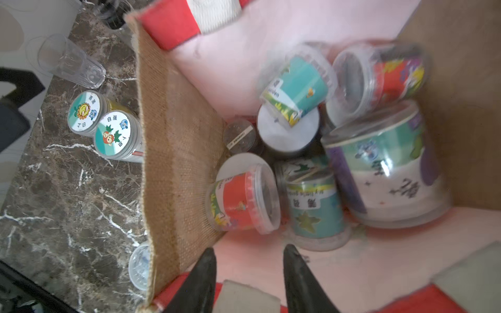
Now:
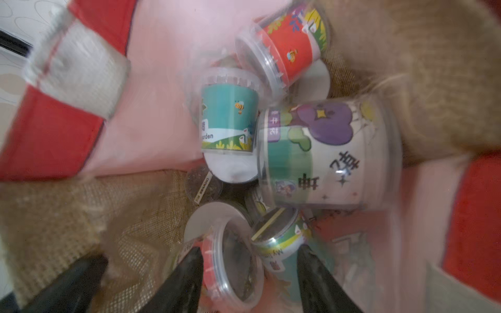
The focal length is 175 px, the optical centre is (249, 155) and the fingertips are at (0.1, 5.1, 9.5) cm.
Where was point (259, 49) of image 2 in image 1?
[369, 72]
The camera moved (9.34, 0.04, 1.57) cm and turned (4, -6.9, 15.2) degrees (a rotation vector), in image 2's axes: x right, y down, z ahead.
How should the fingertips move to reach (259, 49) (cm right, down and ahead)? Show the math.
Match in image 1: (369, 72)
Lens distortion: small
Corrected for the turn = (369, 72) rotated by (-4, 6.9, -15.2) degrees = (370, 48)
Parallax in x = 370 − 259 = 111 px
Pixels from centre = 370 − 249 = 121 px
Depth = (focal length × move right − pixels from centre × move ahead) / parallax = (175 × 9.34 − 121 × 1.57) / 111 = (1634.5 − 189.97) / 111 = 1444.53 / 111 = 13.0 cm
Right of the camera ≈ 0.7 cm
Down from the camera ≈ -7.3 cm
From the fingertips = (right, down, depth) − fingertips = (0.7, -7.3, 13.0) − (0.1, 5.1, 9.5) = (0.6, -12.4, 3.5) cm
If I closed now, would that point be between the fingertips? no
